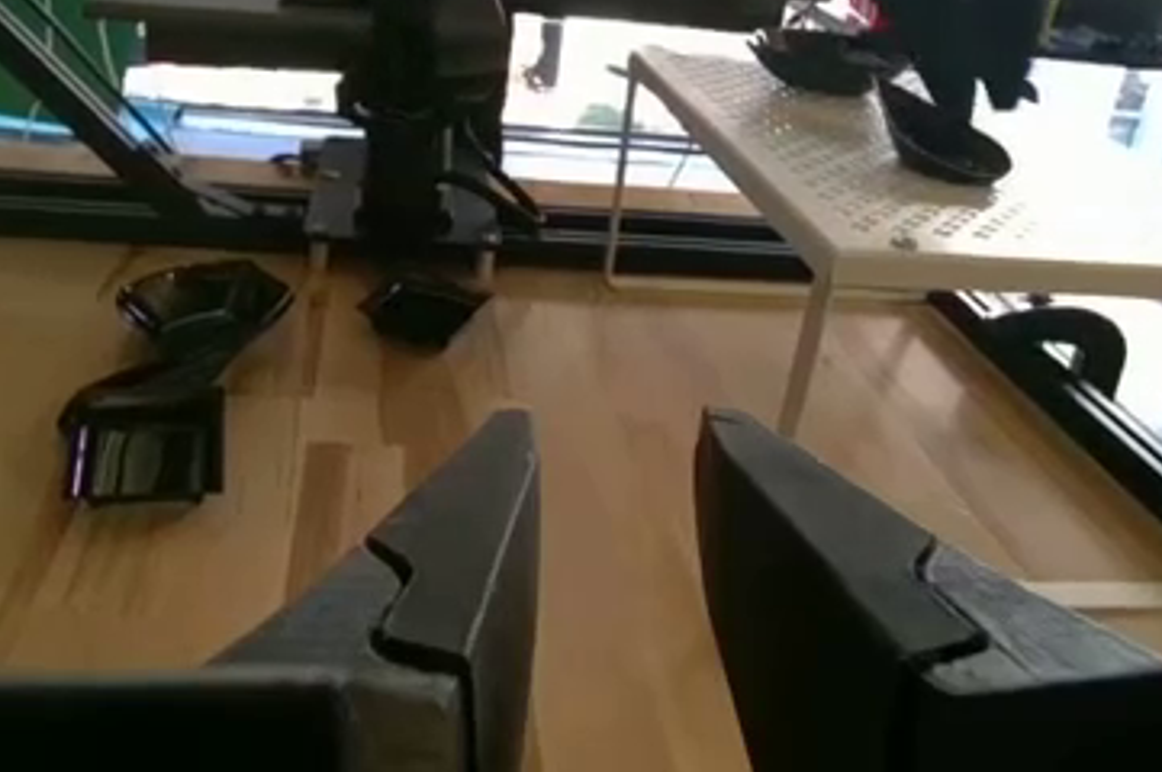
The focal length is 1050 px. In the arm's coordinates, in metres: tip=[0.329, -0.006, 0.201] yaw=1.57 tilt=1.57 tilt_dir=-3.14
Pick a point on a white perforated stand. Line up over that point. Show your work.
White perforated stand: at (1092, 223)
Spot straight below the gripper: below the image
Error right in the image ≈ 0.212 m
Error up in the image ≈ 0.292 m
Image right, in the arm's axes = (cos(yaw), sin(yaw)) = (cos(1.57), sin(1.57)) = (0.001, 1.000)
Image up, in the arm's axes = (-sin(yaw), cos(yaw)) = (-1.000, 0.001)
Move = error right × image right + error up × image up = 0.212 × (0.001, 1.000) + 0.292 × (-1.000, 0.001) = (-0.292, 0.212) m
New position = tip + move = (0.329, -0.006) + (-0.292, 0.212) = (0.037, 0.206) m
Length of the move = √((-0.292)² + 0.212²) = 0.361 m
Already lined up (within 0.02 m)? 0.361 ≥ 0.02, so no
